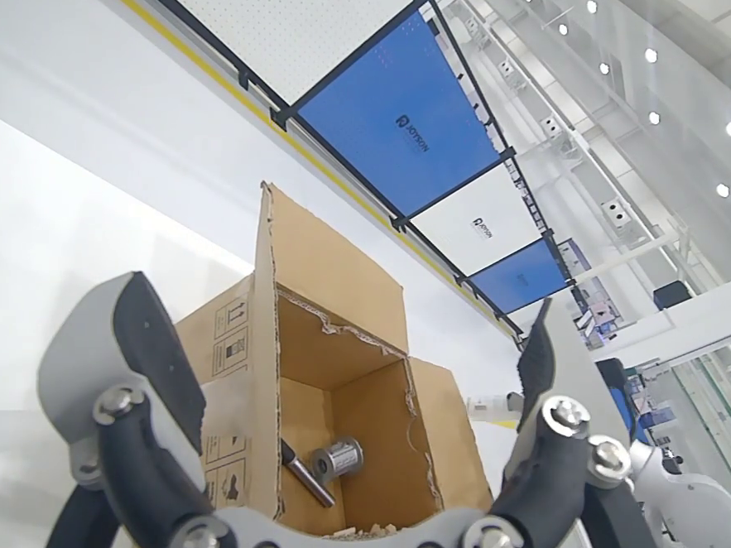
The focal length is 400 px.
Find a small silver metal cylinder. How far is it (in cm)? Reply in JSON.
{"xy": [334, 460], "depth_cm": 52.7}
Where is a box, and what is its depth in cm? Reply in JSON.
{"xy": [297, 354], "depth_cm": 53.7}
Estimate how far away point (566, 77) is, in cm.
656.3
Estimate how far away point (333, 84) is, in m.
2.38
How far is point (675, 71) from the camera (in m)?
5.21
